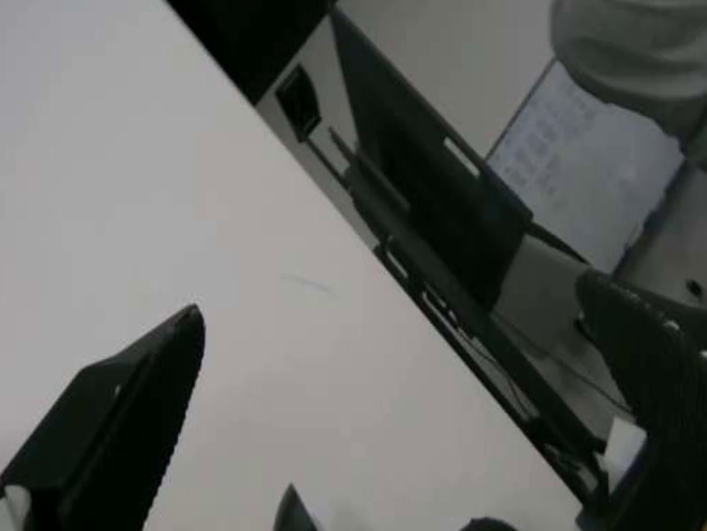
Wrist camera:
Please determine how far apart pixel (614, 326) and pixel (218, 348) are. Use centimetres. Roughly 88.3 centimeters.
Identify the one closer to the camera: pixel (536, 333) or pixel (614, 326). That would be pixel (614, 326).
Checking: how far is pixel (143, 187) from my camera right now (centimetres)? 101.7 centimeters or so.
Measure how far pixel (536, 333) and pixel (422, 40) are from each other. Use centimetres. Roughly 204.4 centimeters in a straight line.
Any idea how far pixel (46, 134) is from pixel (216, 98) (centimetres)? That's roughly 44.5 centimeters.
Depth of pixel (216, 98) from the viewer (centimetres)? I'd say 103.1 centimeters.
